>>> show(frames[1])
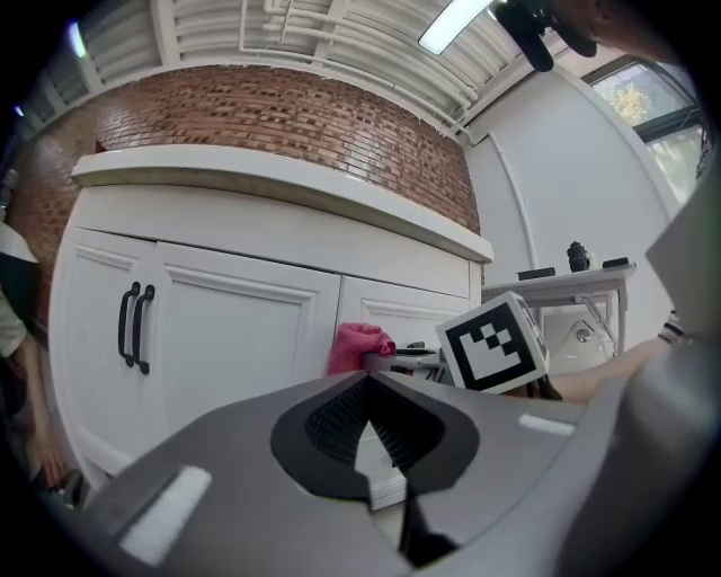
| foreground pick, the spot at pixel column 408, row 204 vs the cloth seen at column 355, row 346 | cloth seen at column 355, row 346 |
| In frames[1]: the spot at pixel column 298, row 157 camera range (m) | 0.755 |
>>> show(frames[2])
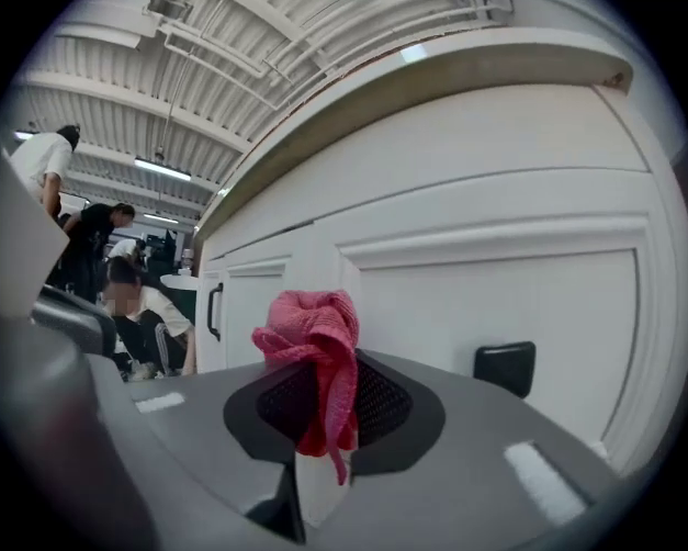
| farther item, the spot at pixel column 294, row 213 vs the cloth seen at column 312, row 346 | spot at pixel column 294, row 213 |
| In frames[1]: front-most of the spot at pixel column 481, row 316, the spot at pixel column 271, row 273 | spot at pixel column 481, row 316 |
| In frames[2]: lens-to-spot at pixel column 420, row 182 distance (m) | 0.105 |
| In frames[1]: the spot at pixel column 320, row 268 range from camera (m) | 0.247 |
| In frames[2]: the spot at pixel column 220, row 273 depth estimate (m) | 0.345 |
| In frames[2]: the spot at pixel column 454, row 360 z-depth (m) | 0.085 |
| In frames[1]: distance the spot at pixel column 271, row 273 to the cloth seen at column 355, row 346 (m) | 0.151 |
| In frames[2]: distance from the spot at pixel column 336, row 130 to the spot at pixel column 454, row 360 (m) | 0.232 |
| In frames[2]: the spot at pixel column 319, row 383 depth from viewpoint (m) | 0.096 |
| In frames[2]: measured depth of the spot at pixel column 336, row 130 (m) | 0.144 |
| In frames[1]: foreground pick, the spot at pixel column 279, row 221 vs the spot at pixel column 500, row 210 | spot at pixel column 279, row 221 |
